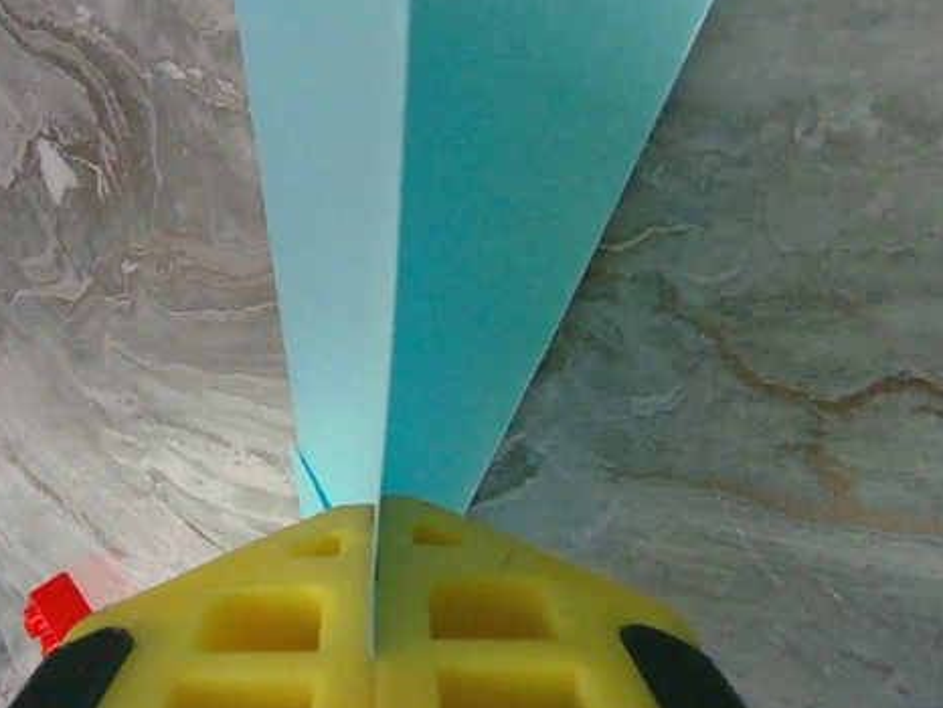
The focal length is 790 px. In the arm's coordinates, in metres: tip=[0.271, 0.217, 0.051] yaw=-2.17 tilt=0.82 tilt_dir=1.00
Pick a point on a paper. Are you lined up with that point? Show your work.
Paper: at (466, 47)
Where the gripper would land if lowered vertically: (555, 404)
Gap right in the image: about -0.012 m
Gap up in the image: about 0.051 m
Image right, in the arm's axes = (cos(yaw), sin(yaw)) = (cos(-2.17), sin(-2.17)) = (-0.564, -0.826)
Image up, in the arm's axes = (-sin(yaw), cos(yaw)) = (0.826, -0.564)
Move = gap right * image right + gap up * image up = -0.012 * (-0.564, -0.826) + 0.051 * (0.826, -0.564) = (0.049, -0.019) m
Target = tip + move = (0.271, 0.217) + (0.049, -0.019) = (0.320, 0.198) m
Distance to move = sqrt(0.049^2 + (-0.019)^2) = 0.053 m
Lined up (within 0.02 m)? 0.053 >= 0.02, so no
